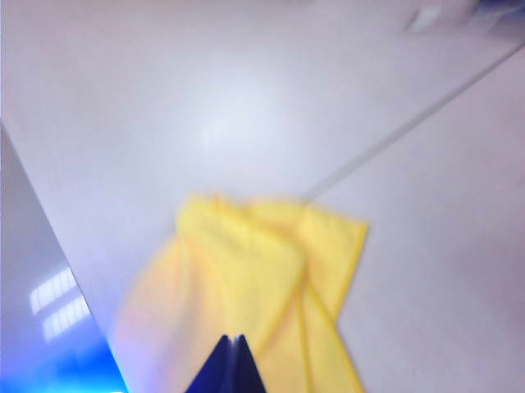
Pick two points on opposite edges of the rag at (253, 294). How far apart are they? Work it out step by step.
Actual size: about 18.0 cm
Edges: (129, 292), (346, 296)
Size in the image = sqrt((346 - 129)^2 + (296 - 292)^2) = 217 px
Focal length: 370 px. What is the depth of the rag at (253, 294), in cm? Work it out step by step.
Depth = focal length * actual size / size in the image = 370 * 18.0 / 217 = 30.7 cm
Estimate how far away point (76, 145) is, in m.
0.379
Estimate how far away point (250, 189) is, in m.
0.341
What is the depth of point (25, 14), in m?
0.462
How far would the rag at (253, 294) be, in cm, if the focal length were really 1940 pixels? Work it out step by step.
Depth = focal length * actual size / size in the image = 1940 * 18.0 / 217 = 160.9 cm
